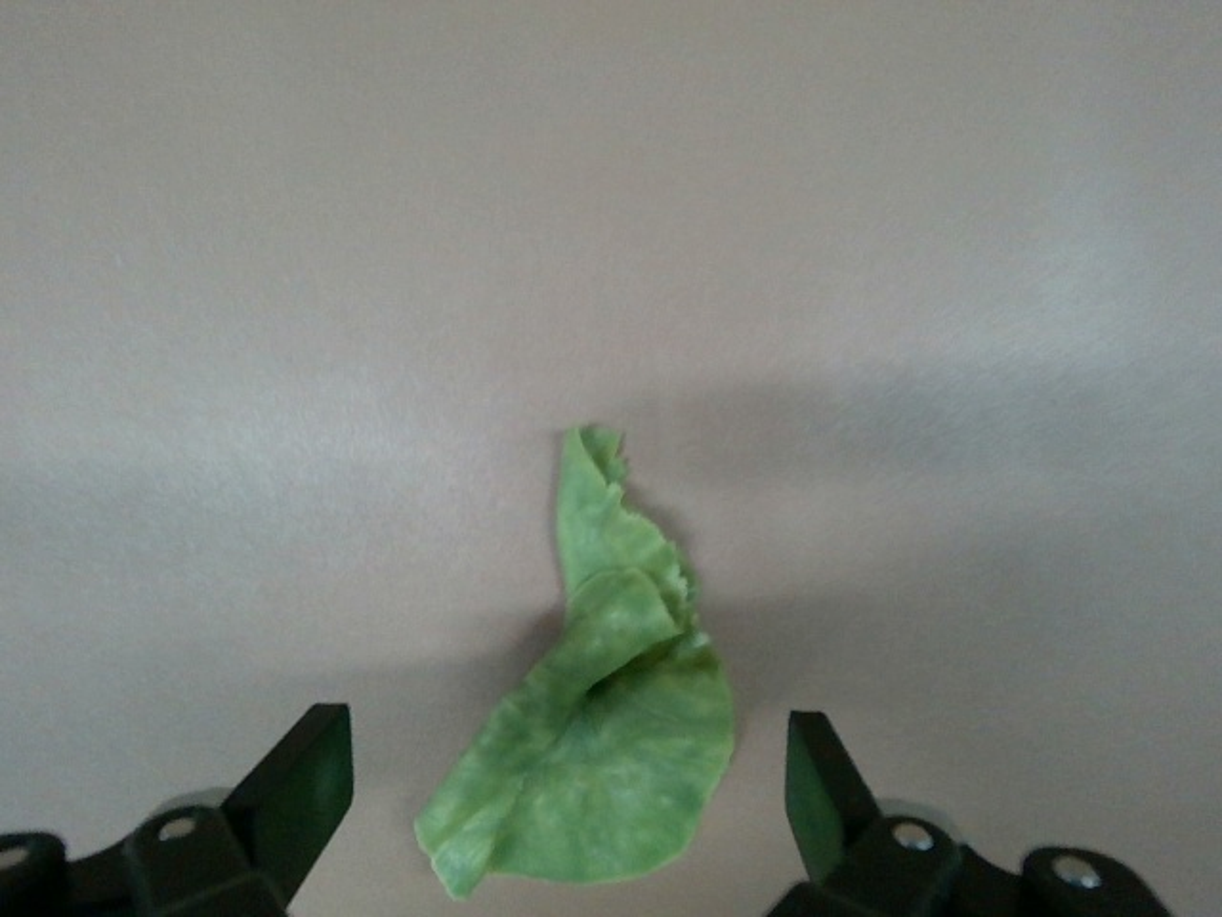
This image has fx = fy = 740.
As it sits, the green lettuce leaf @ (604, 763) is 0.021 m tall.
